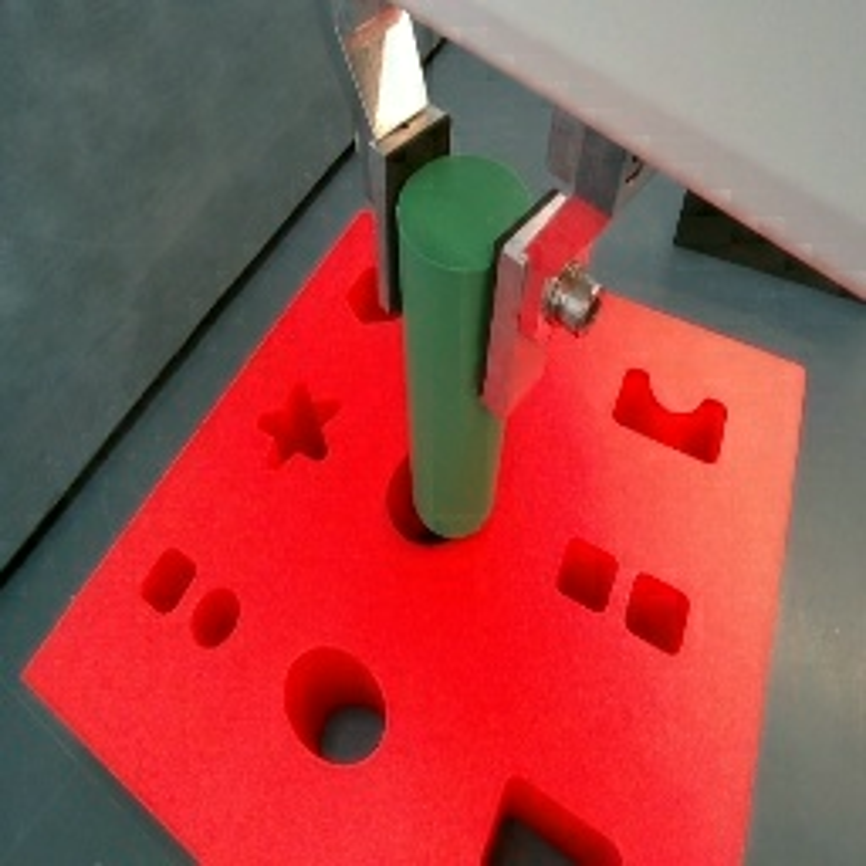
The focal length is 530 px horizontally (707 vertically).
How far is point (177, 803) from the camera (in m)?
0.165
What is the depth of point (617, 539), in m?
0.193
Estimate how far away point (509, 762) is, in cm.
16.2
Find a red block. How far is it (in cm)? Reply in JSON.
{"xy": [586, 668], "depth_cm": 17.3}
